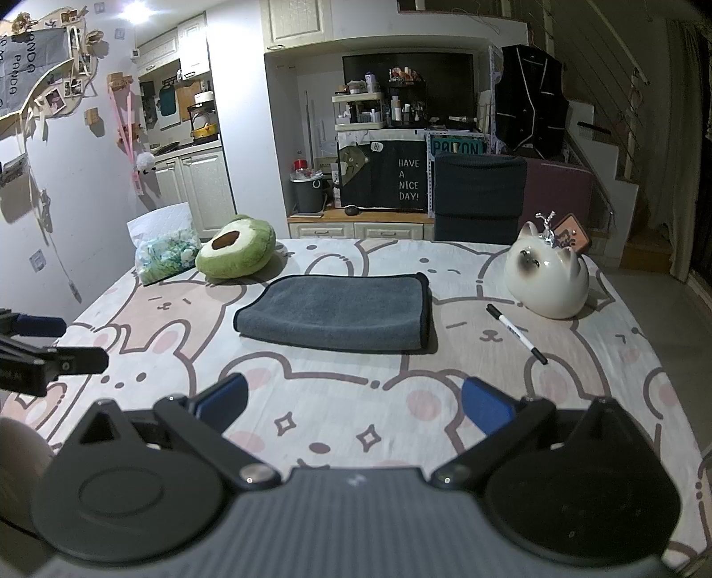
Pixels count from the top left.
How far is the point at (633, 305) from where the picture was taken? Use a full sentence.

The range from the camera to the point at (633, 305) is 1.592 m.

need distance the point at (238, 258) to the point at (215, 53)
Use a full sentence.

The point at (238, 258) and the point at (215, 53) sit about 2.129 m from each other.

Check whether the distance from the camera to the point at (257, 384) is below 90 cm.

yes

